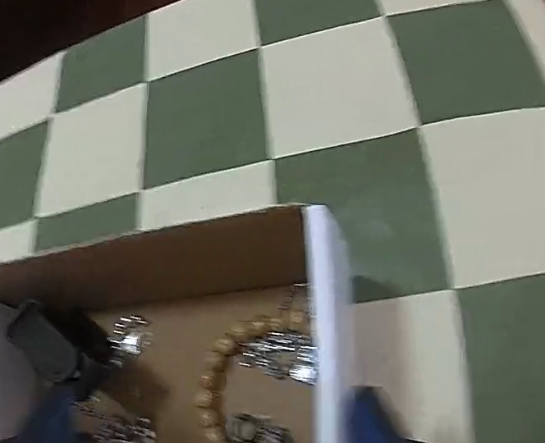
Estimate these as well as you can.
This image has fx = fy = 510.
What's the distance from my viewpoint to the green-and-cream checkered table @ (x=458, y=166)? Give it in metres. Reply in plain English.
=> It's roughly 0.225 metres from the lens.
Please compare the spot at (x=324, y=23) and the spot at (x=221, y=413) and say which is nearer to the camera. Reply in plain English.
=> It looks like the spot at (x=221, y=413) is nearer.
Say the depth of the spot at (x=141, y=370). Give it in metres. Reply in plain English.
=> I'd estimate 0.230 metres.
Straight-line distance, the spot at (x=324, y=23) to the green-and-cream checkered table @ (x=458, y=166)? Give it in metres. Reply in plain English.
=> roughly 0.120 metres
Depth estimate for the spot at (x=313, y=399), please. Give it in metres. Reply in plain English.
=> Somewhere near 0.202 metres.
